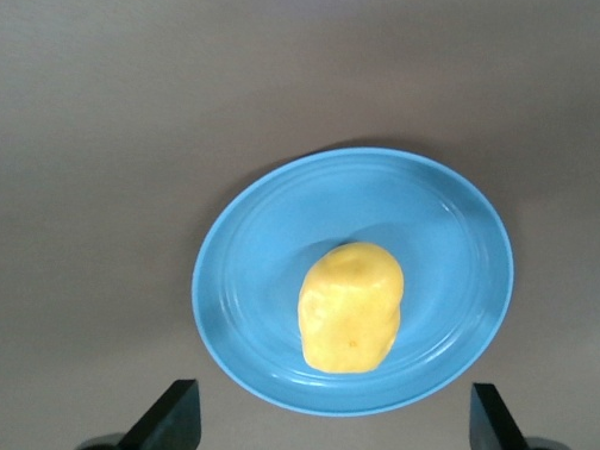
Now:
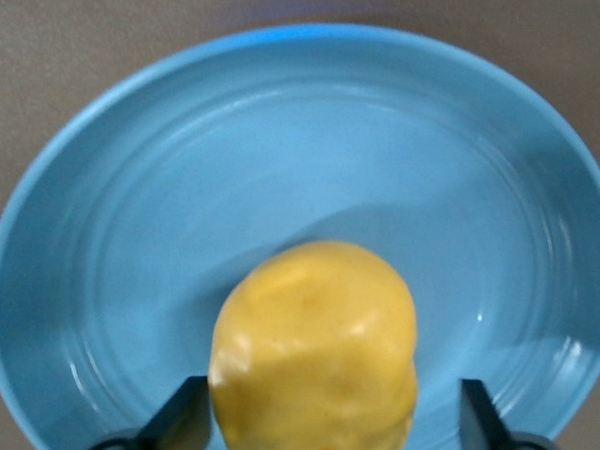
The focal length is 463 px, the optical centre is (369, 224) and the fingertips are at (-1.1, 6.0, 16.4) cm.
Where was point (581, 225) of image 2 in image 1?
[493, 248]
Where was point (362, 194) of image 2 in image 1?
[381, 218]
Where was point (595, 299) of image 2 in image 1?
[499, 289]
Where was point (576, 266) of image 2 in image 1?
[491, 270]
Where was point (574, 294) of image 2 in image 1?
[489, 285]
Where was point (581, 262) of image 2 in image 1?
[493, 268]
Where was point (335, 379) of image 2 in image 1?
[364, 307]
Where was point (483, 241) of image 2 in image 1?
[443, 249]
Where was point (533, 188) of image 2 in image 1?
[470, 225]
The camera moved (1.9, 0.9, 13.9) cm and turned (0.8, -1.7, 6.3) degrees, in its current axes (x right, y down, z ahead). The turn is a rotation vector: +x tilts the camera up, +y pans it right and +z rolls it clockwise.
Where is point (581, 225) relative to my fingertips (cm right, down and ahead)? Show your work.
In image 1: (493, 248)
Lens distortion: small
Corrected for the turn = (493, 248) rotated by (-0.8, 1.7, -6.3) degrees = (510, 240)
Parallax in x = 510 - 581 = -71 px
Pixels from centre = 510 - 369 = 141 px
Depth = (focal length * move right - pixels from centre * move ahead) / parallax = (463 * 1.9 - 141 * 13.9) / (-71) = (879.7 - 1959.9) / (-71) = -1080.2 / (-71) = 15.2 cm
Right of the camera = (x - centre x) * depth / focal length = (581 - 369) * 15.2 / 463 = 7.0 cm
Down from the camera = (y - centre y) * depth / focal length = (225 - 224) * 15.2 / 463 = 0.0 cm
Offset = (right, down, depth) - fingertips = (7.0, 0.0, 15.2) - (-1.1, 6.0, 16.4) = (8.1, -6.0, -1.2) cm
Would closing now pinch that exact spot? no
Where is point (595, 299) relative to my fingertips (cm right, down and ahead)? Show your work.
In image 1: (499, 289)
Lens distortion: small
Corrected for the turn = (499, 289) rotated by (-0.8, 1.7, -6.3) degrees = (521, 281)
Parallax in x = 521 - 595 = -74 px
Pixels from centre = 521 - 369 = 152 px
Depth = (focal length * move right - pixels from centre * move ahead) / parallax = (463 * 1.9 - 152 * 13.9) / (-74) = (879.7 - 2112.8) / (-74) = -1233.1 / (-74) = 16.7 cm
Right of the camera = (x - centre x) * depth / focal length = (595 - 369) * 16.7 / 463 = 8.2 cm
Down from the camera = (y - centre y) * depth / focal length = (299 - 224) * 16.7 / 463 = 2.7 cm
Offset = (right, down, depth) - fingertips = (8.2, 2.7, 16.7) - (-1.1, 6.0, 16.4) = (9.3, -3.3, 0.3) cm
Would closing now pinch that exact spot? no
